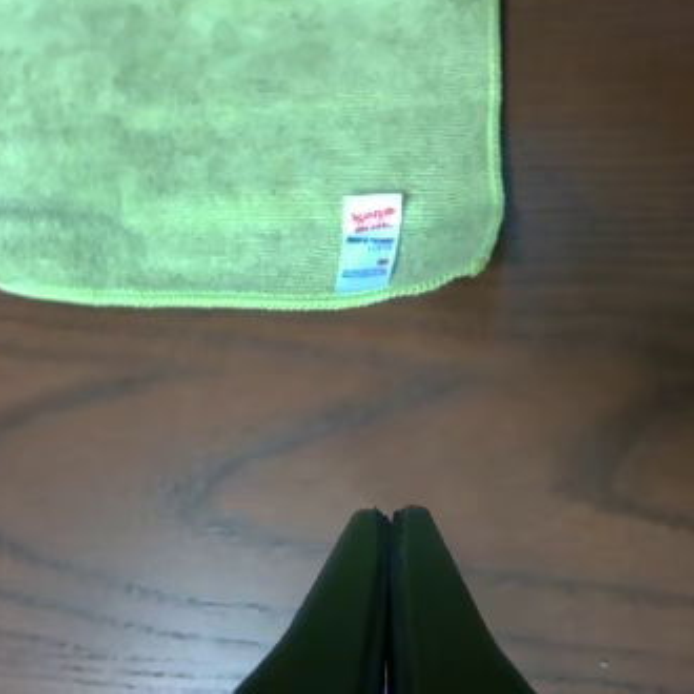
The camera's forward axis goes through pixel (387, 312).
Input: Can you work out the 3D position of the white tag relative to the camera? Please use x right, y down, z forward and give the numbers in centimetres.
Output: -0.5, -3.6, 24.6
